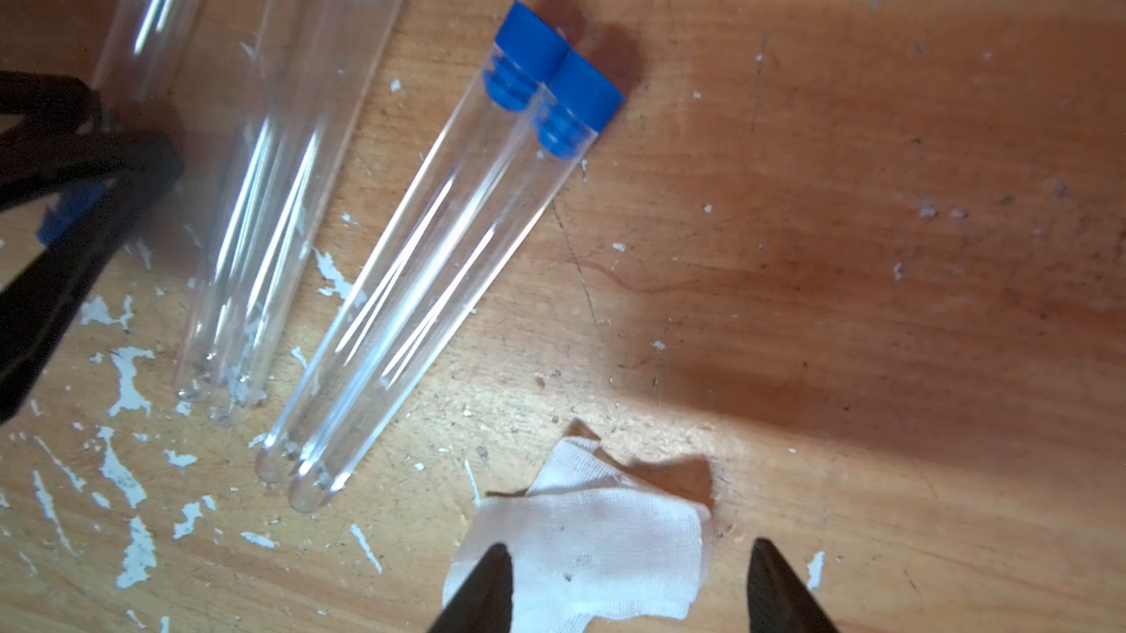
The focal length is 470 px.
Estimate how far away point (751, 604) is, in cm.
9.7
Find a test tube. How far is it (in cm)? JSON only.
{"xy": [333, 434], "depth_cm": 15.9}
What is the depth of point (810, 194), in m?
0.12
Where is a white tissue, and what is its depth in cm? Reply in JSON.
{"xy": [607, 542], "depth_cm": 14.3}
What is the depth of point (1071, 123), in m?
0.10
